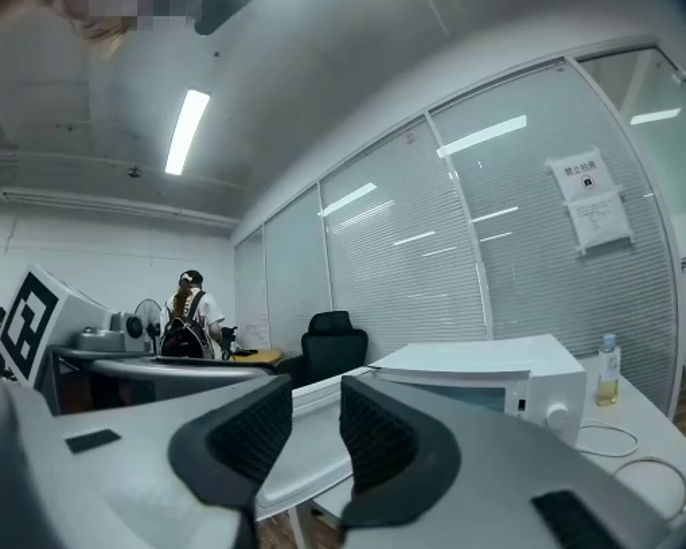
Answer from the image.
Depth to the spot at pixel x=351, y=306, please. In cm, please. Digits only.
148
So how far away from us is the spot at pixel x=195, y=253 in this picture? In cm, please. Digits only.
259
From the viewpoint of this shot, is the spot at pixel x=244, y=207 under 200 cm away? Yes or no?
No
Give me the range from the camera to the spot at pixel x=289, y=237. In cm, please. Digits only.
200
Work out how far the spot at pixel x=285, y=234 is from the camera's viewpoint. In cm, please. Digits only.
205
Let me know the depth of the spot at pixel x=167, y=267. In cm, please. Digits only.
228
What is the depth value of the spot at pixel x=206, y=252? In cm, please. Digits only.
271
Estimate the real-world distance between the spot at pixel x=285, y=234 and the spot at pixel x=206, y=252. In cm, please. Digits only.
164
